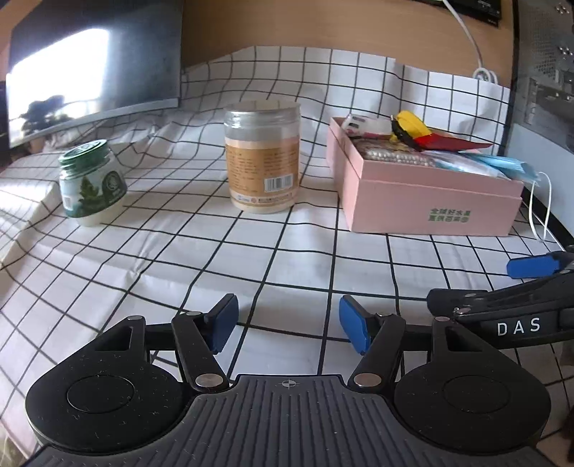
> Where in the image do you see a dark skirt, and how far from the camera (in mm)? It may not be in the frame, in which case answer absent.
absent
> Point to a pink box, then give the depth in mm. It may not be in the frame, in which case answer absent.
(430,201), 225 mm
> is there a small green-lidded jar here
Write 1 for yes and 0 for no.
1
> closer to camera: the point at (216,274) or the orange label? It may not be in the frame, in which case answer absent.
The point at (216,274).
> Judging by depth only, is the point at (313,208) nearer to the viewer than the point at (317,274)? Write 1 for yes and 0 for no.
0
